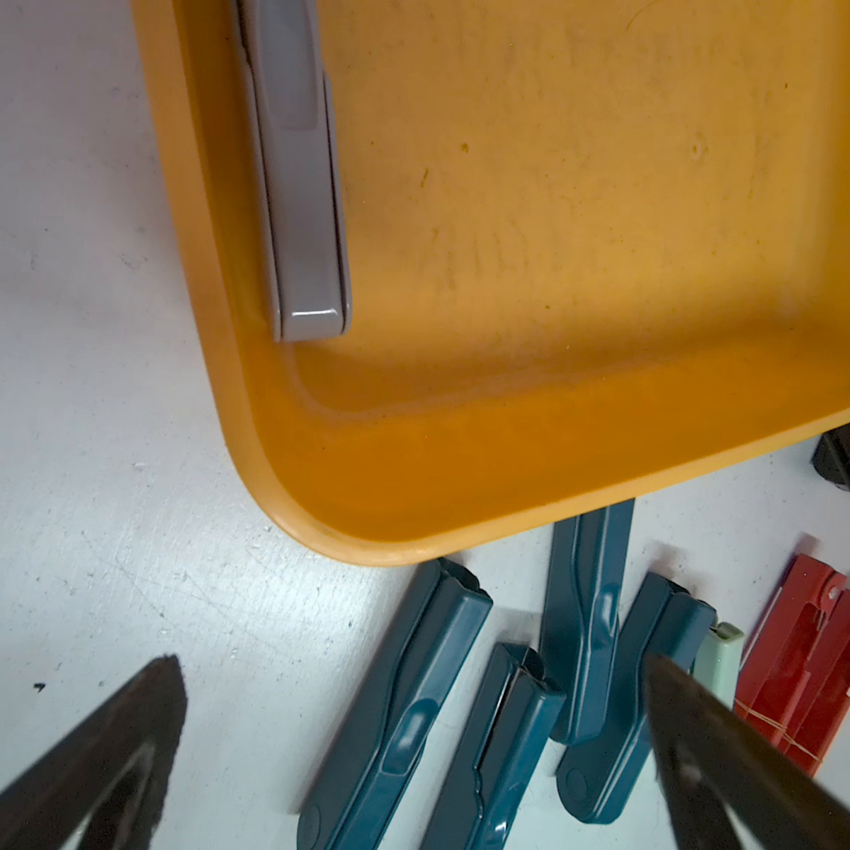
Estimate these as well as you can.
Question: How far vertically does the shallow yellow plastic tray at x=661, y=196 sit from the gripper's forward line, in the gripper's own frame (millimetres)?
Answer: The shallow yellow plastic tray is 73 mm up.

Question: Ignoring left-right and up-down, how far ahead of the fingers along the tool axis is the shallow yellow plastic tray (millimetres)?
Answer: 198 mm ahead.

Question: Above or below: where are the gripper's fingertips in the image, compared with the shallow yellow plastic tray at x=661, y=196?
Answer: The gripper's fingertips appear below the shallow yellow plastic tray at x=661, y=196 in the image.

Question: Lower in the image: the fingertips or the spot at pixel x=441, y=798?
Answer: The spot at pixel x=441, y=798 is lower in the image.

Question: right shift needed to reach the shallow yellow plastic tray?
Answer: yes

